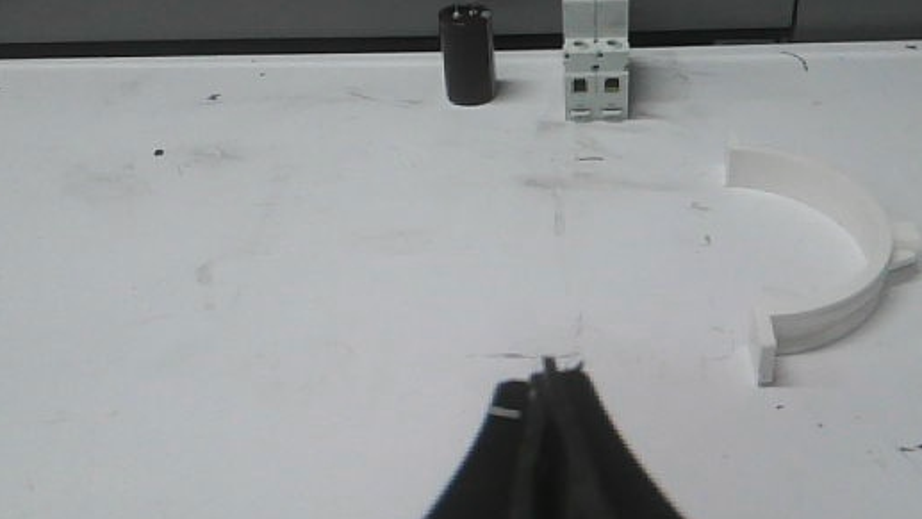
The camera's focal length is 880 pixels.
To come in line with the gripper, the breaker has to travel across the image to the left.
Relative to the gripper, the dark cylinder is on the left.
